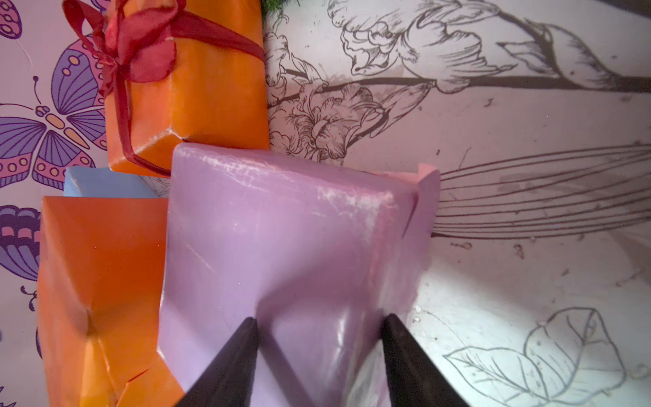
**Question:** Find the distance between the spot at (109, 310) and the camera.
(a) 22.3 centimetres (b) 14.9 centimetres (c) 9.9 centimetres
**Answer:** (b)

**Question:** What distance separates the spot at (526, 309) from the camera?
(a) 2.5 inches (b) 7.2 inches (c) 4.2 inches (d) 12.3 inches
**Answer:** (c)

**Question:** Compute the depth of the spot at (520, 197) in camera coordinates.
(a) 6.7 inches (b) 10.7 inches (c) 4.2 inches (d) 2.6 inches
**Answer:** (c)

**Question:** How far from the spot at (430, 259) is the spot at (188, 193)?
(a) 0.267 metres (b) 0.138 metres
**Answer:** (b)

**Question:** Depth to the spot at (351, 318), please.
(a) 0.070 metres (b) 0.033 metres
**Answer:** (a)

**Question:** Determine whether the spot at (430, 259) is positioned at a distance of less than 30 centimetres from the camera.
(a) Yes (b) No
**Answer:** (a)

